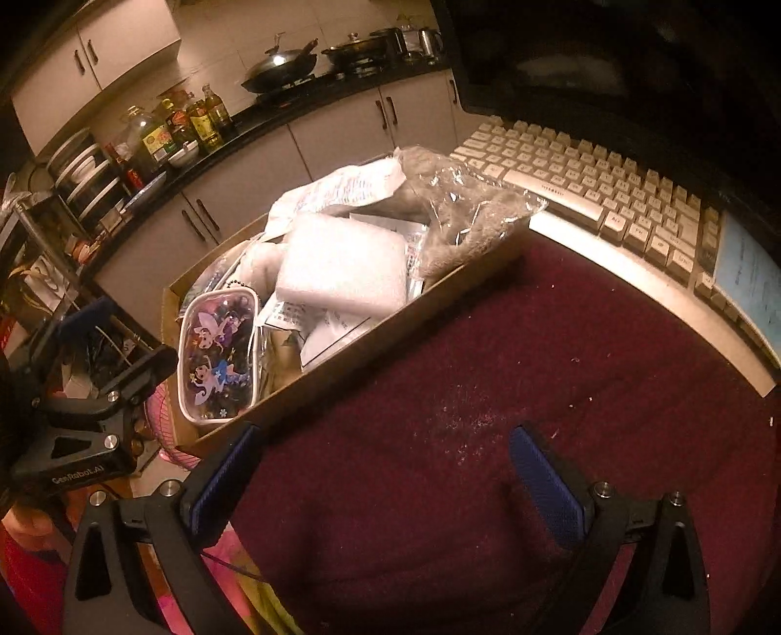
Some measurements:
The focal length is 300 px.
- In a mirrored copy of this image, which would be further right, the pouch or the foam block at [342, 264]?
- the pouch
- Which way would you flick the pouch, left or right from the camera's view, to shrink its gap to the foam block at [342, 264]?
- right
